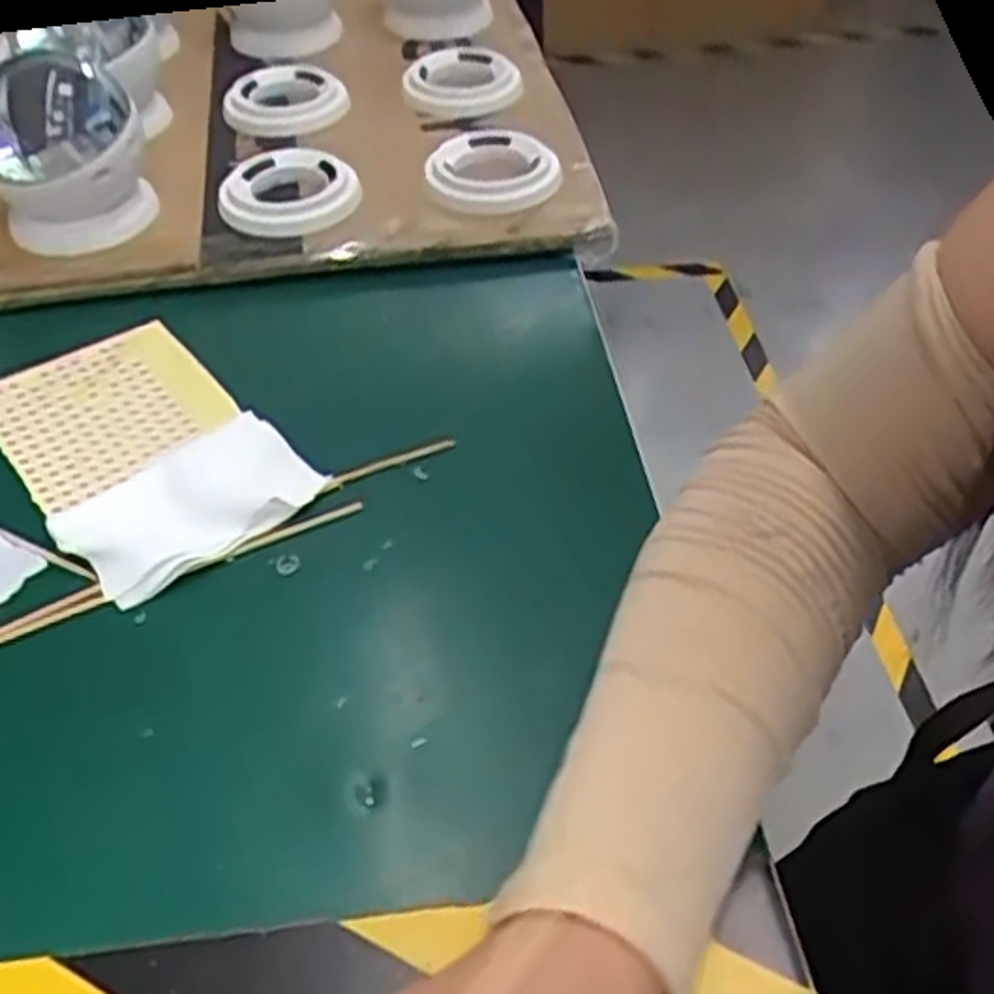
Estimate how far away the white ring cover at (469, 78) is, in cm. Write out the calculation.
Opposite edges: (402, 88), (521, 76)
Real size ≈ 7.2 cm
Size in pixels = √((521 − 402)² + (88 − 76)²) = 120 px
Focal length ≈ 1060 px
Distance = focal length × real size / size in pixels = 1060 × 7.2 / 120 = 63.6 cm
